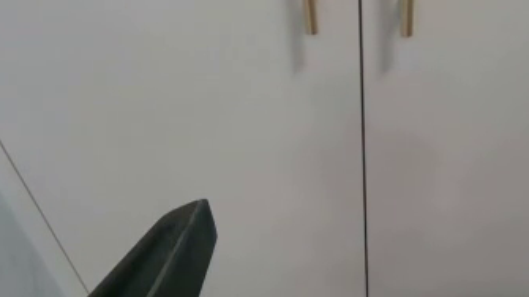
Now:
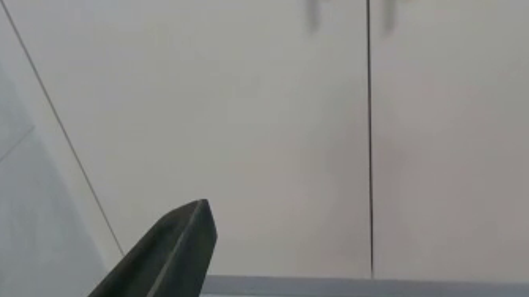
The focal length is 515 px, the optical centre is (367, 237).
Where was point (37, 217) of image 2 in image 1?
out of view
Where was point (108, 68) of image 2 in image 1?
[64, 111]
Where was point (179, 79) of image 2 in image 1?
[146, 123]
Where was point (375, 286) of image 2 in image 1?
out of view
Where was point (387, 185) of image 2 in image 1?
[384, 235]
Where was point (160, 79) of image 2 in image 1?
[124, 123]
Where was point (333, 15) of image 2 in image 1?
[321, 53]
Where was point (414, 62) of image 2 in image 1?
[415, 105]
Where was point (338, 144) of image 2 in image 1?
[329, 192]
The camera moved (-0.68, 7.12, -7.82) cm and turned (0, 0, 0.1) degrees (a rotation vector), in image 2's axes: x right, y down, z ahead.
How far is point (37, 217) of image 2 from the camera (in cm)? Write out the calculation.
Match in image 1: out of view, so can't triangulate
Depth by eye: about 68.8 cm
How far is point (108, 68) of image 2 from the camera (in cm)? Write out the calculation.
Match in image 1: (64, 111)
Lens distortion: small
Without the rotation = (64, 111) rotated by (0, 0, -0.1) degrees = (64, 112)
Shift in x = 64 - 108 = -44 px
Pixels from centre = 64 - 367 = -303 px
Depth = (focal length * move right - pixels from centre * move ahead) / shift = (515 * (-0.68) - (-303) * (-7.82)) / (-44) = (-350.2 - 2369.46) / (-44) = -2719.66 / (-44) = 61.8 cm
